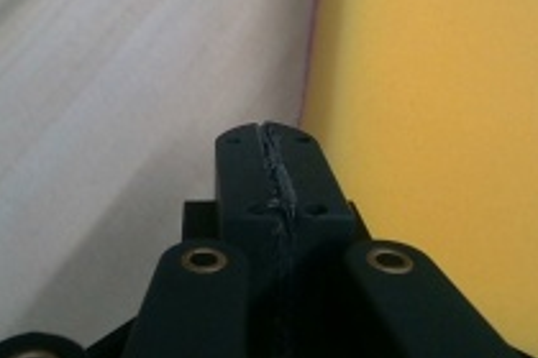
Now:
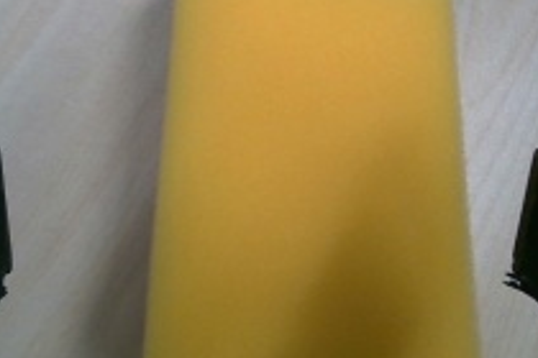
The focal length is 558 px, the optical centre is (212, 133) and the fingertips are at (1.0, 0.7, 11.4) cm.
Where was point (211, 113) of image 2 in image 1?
[394, 39]
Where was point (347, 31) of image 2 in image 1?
out of view
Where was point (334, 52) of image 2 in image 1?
[504, 3]
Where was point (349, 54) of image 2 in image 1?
[519, 8]
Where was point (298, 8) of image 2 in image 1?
out of view
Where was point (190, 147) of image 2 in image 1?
[376, 67]
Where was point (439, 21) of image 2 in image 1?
out of view
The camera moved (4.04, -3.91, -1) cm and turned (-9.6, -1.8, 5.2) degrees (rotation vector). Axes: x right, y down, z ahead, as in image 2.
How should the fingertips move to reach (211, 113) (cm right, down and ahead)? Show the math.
Match in image 1: (394, 39)
Lens distortion: small
With the camera's turn undone = (394, 39) rotated by (9.6, 1.8, -5.2) degrees = (408, -81)
Disparity in x = 408 − 211 = 197 px
Pixels from centre = 408 − 212 = 196 px
Depth = (focal length × move right − pixels from centre × move ahead) ÷ disparity = (558 × 4.04 − 196 × (-1)) ÷ 197 = (2254.32 − (-196)) ÷ 197 = 2450.32 ÷ 197 = 12.4 cm
Right of the camera = (x − centre x) × depth ÷ focal length = (211 − 212) × 12.4 ÷ 558 = 0.0 cm
Down from the camera = (y − centre y) × depth ÷ focal length = (113 − 133) × 12.4 ÷ 558 = -0.4 cm
From the fingertips = (right, down, depth) − fingertips = (0.0, -0.4, 12.4) − (1.0, 0.7, 11.4) = (-1.0, -1.1, 1.0) cm
Between the fingers? maybe
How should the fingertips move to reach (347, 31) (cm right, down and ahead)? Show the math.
Match in image 1: out of view, so can't triangulate
Depth by eye ≈ 13.4 cm
Right of the camera = (x − centre x) × depth ÷ focal length = (347 − 212) × 13.4 ÷ 558 = 3.2 cm
Down from the camera = (y − centre y) × depth ÷ focal length = (31 − 133) × 13.4 ÷ 558 = -2.4 cm
From the fingertips = (right, down, depth) − fingertips = (3.2, -2.4, 13.4) − (1.0, 0.7, 11.4) = (2.2, -3.1, 2.0) cm
Between the fingers? no
